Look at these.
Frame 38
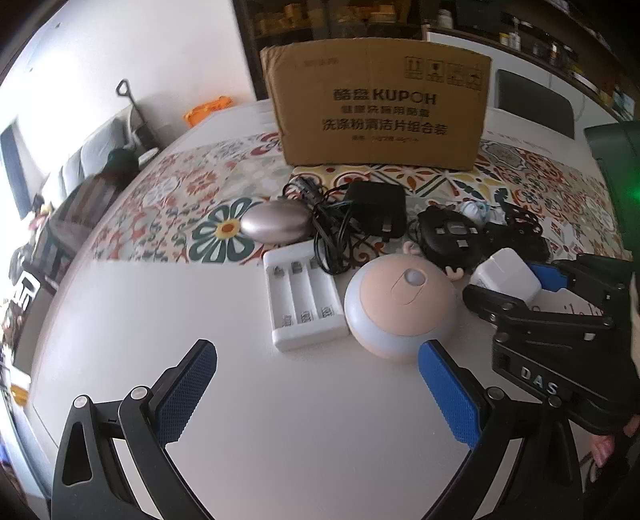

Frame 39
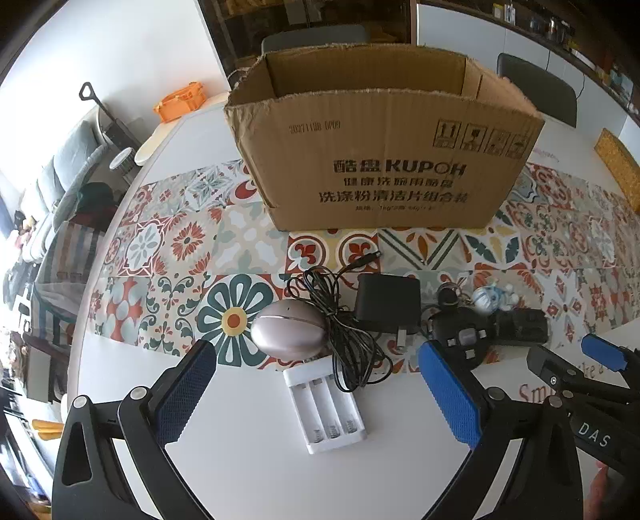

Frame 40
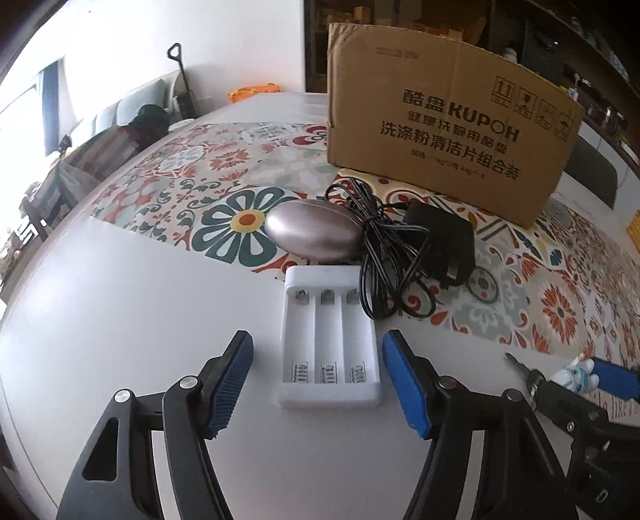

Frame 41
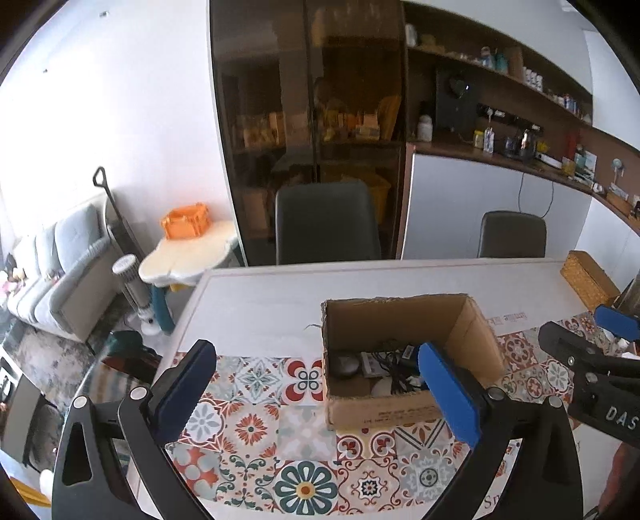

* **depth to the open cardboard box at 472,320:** 31.7 cm
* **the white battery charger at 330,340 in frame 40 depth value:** 11.9 cm
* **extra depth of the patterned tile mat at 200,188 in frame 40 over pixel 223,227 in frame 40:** 4.0 cm
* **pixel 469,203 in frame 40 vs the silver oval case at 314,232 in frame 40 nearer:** the silver oval case at 314,232 in frame 40
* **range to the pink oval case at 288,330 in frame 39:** 18.0 cm
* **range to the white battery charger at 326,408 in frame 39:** 17.2 cm
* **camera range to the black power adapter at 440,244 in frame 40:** 13.0 cm
